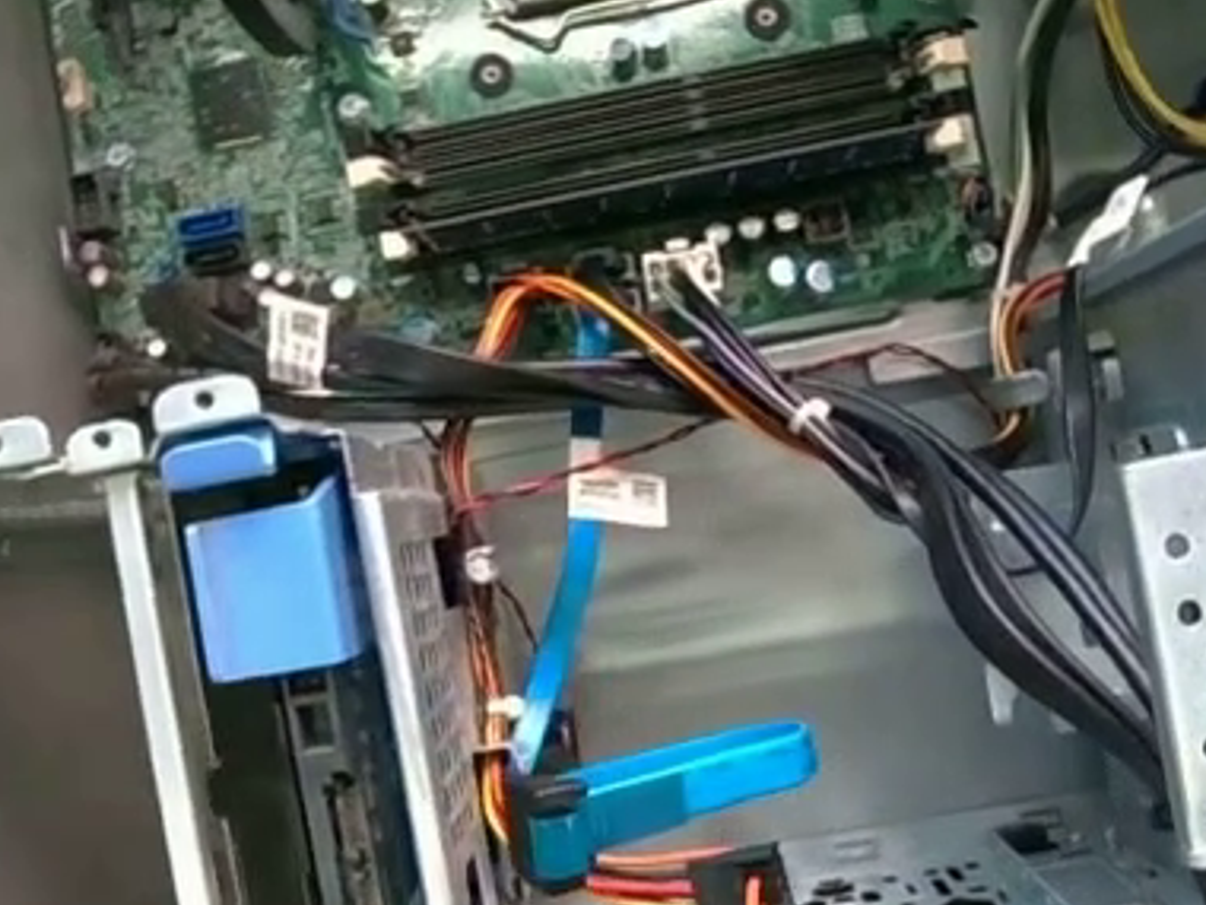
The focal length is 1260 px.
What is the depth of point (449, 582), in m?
0.275
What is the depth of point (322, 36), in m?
0.341
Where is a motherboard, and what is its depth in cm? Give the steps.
Pixel: (430, 17)
Edge pixels: (55, 39), (963, 39)
Span in pixels = 963 - 55 = 908 px
Real span ≈ 24.4 cm
Depth = focal length × real span / span in pixels = 1260 × 24.4 / 908 = 33.9 cm
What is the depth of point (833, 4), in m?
0.332
